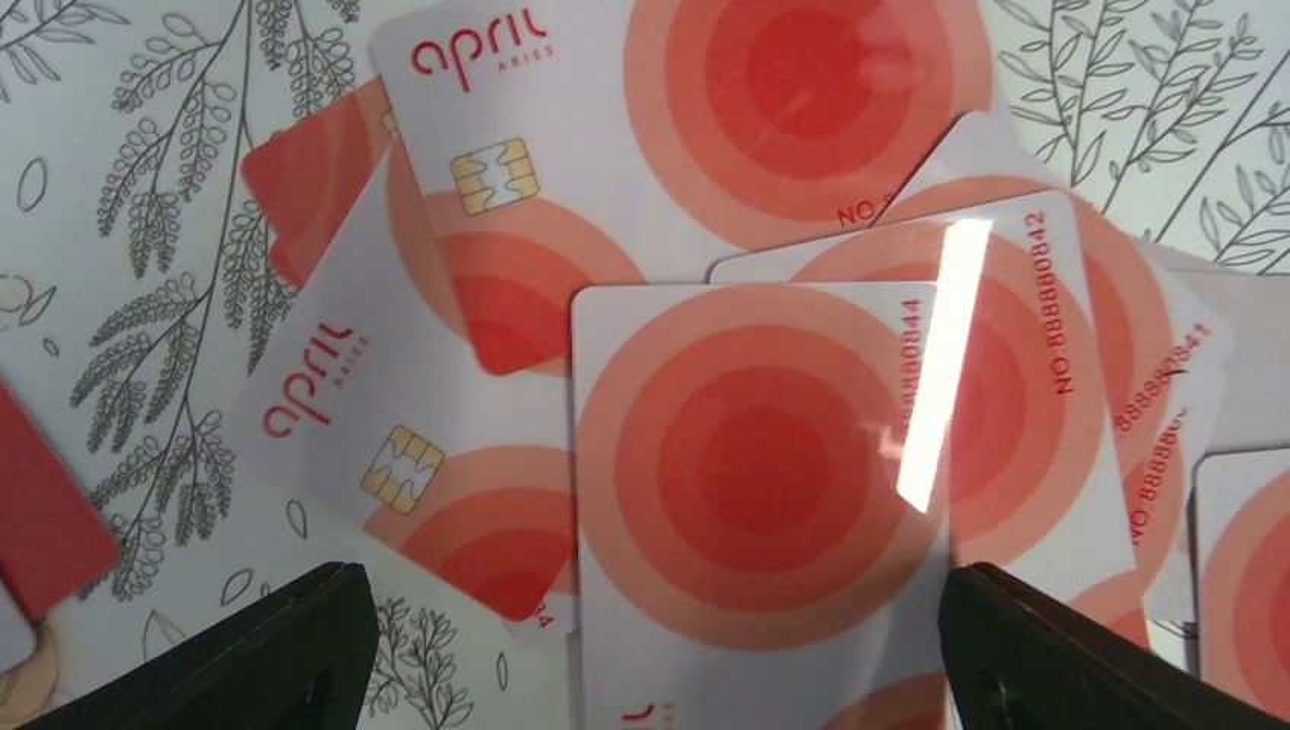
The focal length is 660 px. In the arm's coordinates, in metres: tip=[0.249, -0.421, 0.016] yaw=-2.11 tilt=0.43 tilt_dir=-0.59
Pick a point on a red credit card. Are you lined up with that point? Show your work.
Red credit card: at (60, 551)
Going straight down, the gripper lands at: (660, 593)
Gap right in the image: about -0.090 m
Gap up in the image: about 0.007 m
Image right, in the arm's axes = (cos(yaw), sin(yaw)) = (cos(-2.11), sin(-2.11)) = (-0.513, -0.858)
Image up, in the arm's axes = (-sin(yaw), cos(yaw)) = (0.858, -0.513)
Move = gap right * image right + gap up * image up = -0.090 * (-0.513, -0.858) + 0.007 * (0.858, -0.513) = (0.052, 0.074) m
New position = tip + move = (0.249, -0.421) + (0.052, 0.074) = (0.301, -0.347) m
Length of the move = sqrt(0.052^2 + 0.074^2) = 0.090 m
Lined up (within 0.02 m)? 0.090 >= 0.02, so no
